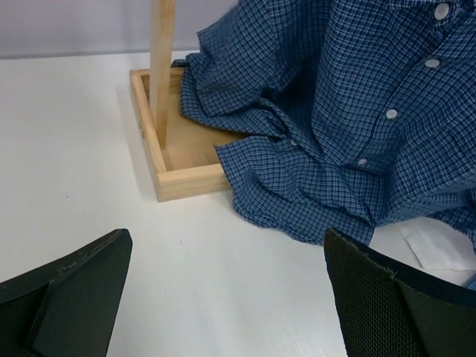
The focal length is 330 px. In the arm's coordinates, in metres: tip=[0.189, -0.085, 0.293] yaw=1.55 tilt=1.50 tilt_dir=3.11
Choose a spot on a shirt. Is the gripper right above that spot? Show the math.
Shirt: at (353, 118)
Where the gripper would land: (183, 355)
Gap right in the image ≈ 0.184 m
Gap up in the image ≈ 0.253 m
Image right, in the arm's axes = (cos(yaw), sin(yaw)) = (cos(1.55), sin(1.55)) = (0.021, 1.000)
Image up, in the arm's axes = (-sin(yaw), cos(yaw)) = (-1.000, 0.021)
Move = gap right × image right + gap up × image up = 0.184 × (0.021, 1.000) + 0.253 × (-1.000, 0.021) = (-0.249, 0.189) m
New position = tip + move = (0.189, -0.085) + (-0.249, 0.189) = (-0.060, 0.104) m
Distance to move = √((-0.249)² + 0.189²) = 0.313 m
Lined up (within 0.02 m)? 0.313 ≥ 0.02, so no
